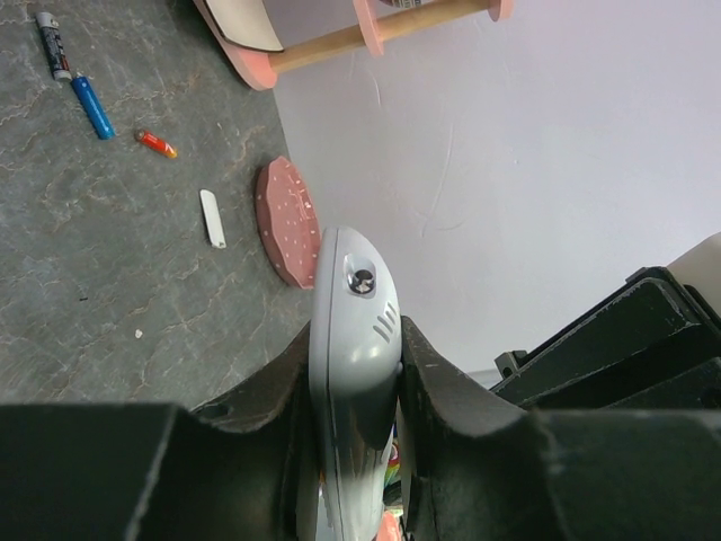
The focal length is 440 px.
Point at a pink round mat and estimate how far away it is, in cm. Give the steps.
Location: (287, 222)
Endpoints: (269, 162), (306, 288)
Size in pixels = √((306 − 269)² + (288 − 162)²) = 131 px
Physical size ≈ 18.5 cm
Depth = focal length × physical size ÷ size in pixels = 440 × 18.5 ÷ 131 = 62.1 cm
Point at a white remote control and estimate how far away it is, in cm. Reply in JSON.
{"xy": [352, 282], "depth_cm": 9.5}
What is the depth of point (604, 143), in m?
0.71
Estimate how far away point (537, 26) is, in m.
0.68
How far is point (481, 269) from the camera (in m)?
0.80
